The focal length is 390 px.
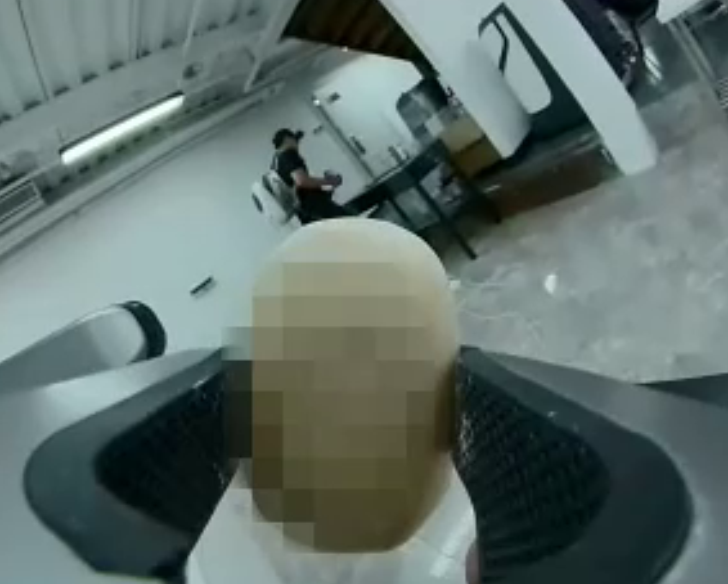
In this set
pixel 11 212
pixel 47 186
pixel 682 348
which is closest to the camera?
pixel 682 348

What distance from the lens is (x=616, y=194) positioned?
2.030 m

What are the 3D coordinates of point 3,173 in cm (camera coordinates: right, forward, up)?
(-299.6, 241.4, 74.8)

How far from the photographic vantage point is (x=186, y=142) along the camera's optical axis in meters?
3.941

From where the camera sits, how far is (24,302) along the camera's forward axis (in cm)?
316.9

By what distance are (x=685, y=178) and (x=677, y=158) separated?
236 mm

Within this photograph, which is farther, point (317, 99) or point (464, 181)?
point (317, 99)

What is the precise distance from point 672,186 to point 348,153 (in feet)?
13.117

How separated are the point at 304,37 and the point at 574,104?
9.499 ft

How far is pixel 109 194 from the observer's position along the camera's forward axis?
3.607m

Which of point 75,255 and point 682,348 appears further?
point 75,255

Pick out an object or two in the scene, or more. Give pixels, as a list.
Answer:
- soap [343, 382]

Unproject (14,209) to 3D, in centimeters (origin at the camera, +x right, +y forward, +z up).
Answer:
(-305.9, 267.0, 49.3)

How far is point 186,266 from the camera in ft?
13.328

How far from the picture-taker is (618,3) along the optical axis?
1.964 m

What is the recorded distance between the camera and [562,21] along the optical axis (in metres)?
1.692

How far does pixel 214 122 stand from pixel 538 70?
3475mm

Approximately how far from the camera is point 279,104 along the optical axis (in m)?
4.555
